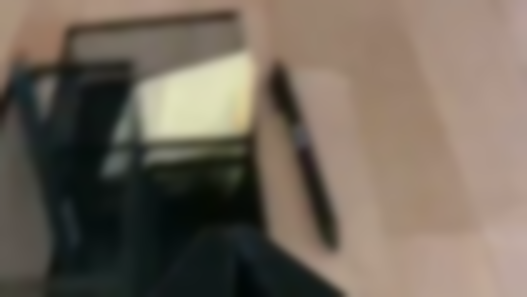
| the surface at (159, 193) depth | 283 millimeters |
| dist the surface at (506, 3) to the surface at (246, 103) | 241 millimeters |
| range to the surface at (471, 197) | 315 millimeters |
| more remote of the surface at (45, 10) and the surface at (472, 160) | the surface at (45, 10) |
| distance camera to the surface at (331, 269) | 280 millimeters |
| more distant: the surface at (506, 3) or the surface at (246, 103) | the surface at (506, 3) |
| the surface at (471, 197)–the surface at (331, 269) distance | 88 millimeters |
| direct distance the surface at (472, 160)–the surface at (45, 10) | 323 millimeters |
